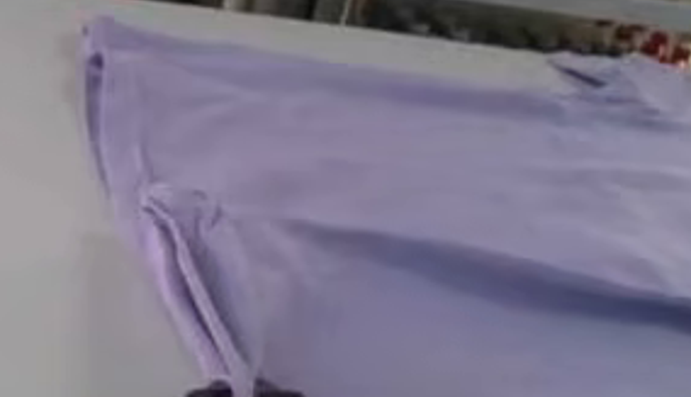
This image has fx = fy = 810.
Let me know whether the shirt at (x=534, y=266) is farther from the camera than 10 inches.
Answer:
yes
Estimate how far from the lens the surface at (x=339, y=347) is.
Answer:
11.1 inches
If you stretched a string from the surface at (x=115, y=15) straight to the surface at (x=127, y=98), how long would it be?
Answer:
4.8 inches
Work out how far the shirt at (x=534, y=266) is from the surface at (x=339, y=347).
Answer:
4.2 inches
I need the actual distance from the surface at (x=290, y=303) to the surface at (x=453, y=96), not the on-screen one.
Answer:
9.5 inches
